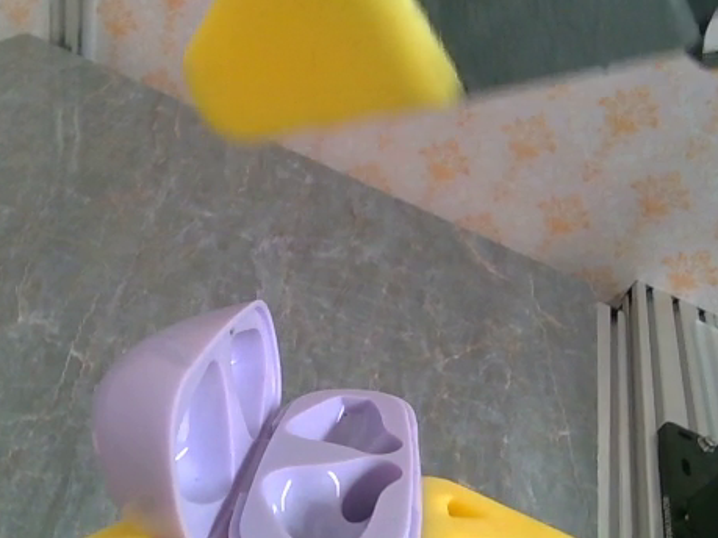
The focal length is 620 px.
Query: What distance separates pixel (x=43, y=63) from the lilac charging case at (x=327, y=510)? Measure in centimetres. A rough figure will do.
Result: About 72 cm.
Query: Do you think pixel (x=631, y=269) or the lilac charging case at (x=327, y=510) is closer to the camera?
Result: The lilac charging case at (x=327, y=510).
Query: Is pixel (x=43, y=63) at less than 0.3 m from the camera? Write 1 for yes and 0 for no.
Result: 0
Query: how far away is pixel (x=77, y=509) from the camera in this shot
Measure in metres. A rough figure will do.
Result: About 0.31 m.
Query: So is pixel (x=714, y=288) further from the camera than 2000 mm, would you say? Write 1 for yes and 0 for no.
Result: 0
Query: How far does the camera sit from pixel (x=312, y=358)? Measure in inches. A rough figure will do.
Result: About 18 in.
